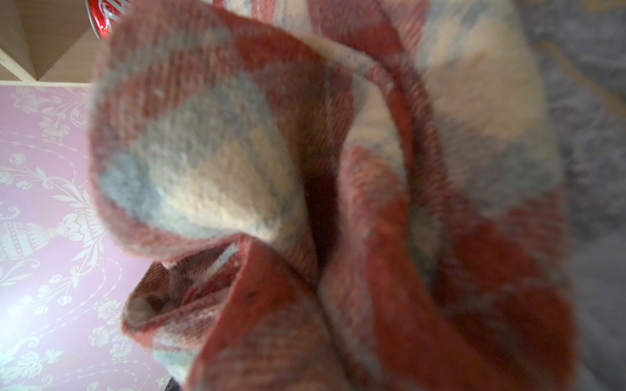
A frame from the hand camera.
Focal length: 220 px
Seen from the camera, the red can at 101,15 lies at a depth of 24.3cm.
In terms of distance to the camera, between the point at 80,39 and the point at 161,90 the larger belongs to the point at 80,39.
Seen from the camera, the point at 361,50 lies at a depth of 6.2cm.
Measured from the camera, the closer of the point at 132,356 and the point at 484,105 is the point at 484,105.
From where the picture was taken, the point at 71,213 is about 53.0cm away.
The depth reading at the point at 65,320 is 53.4cm.
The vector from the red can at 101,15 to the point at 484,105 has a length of 37.2cm.
